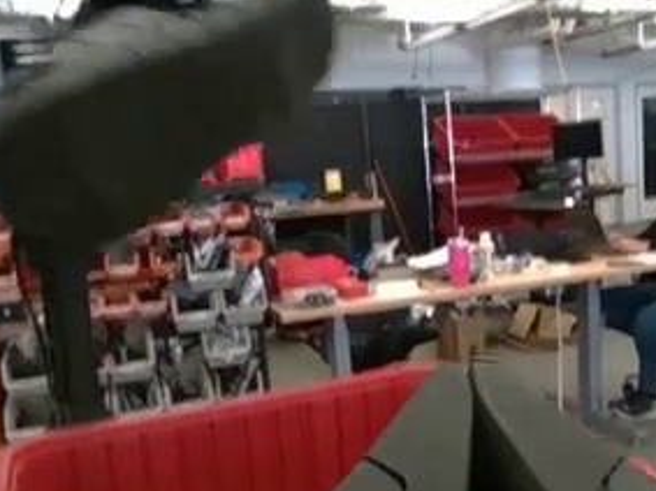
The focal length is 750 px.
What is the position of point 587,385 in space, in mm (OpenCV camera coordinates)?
(1188, 641, 3323)

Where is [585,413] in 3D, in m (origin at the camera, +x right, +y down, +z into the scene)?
(1.185, 0.773, 3.342)

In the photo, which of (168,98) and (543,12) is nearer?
(168,98)

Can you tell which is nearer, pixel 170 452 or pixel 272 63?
pixel 272 63

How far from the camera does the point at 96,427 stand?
28.64 inches

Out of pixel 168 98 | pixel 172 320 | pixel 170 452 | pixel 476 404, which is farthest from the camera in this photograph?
pixel 172 320

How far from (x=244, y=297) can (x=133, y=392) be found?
19.28 inches

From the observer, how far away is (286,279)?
282.9 centimetres

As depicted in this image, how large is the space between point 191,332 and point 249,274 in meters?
0.271

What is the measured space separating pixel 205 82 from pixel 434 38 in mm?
5405

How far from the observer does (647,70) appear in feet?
18.546

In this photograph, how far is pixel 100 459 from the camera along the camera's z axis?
2.378 feet

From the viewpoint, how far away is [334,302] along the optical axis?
2.651 meters

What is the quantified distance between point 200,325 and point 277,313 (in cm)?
26.8

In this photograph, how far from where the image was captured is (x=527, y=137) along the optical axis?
5450 millimetres

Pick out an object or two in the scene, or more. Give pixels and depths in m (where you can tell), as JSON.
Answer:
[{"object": "bin", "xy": [205, 471], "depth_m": 0.753}, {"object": "slide", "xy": [144, 86]}]

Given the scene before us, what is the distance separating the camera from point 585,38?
223.80 inches

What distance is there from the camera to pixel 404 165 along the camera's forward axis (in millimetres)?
5360
